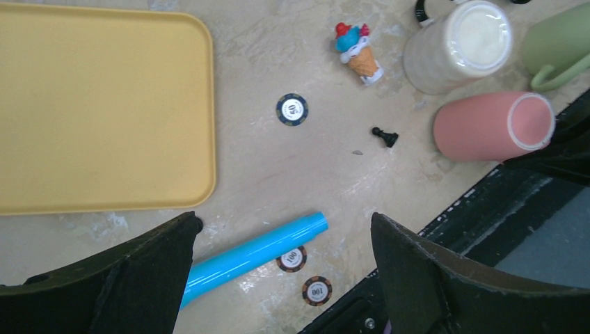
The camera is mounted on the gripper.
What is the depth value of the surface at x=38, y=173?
326 millimeters
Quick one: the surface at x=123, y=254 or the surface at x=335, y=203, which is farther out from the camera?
the surface at x=335, y=203
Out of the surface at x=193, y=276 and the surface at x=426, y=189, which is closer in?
the surface at x=193, y=276
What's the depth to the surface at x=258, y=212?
370 millimeters
